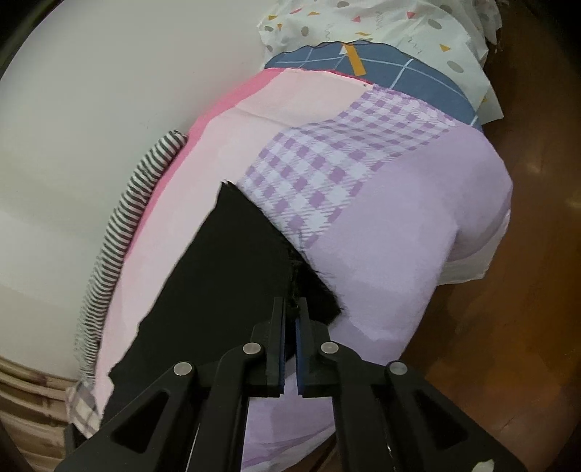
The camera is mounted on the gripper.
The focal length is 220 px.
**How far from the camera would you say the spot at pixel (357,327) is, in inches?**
4.9 inches.

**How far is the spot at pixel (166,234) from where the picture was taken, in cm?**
33.4 centimetres.

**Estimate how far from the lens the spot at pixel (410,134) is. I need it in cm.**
18.8 centimetres.

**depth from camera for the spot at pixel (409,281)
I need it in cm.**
11.5 centimetres.

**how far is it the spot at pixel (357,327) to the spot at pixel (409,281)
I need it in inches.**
1.6 inches.

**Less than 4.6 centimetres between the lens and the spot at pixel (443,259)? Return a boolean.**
False

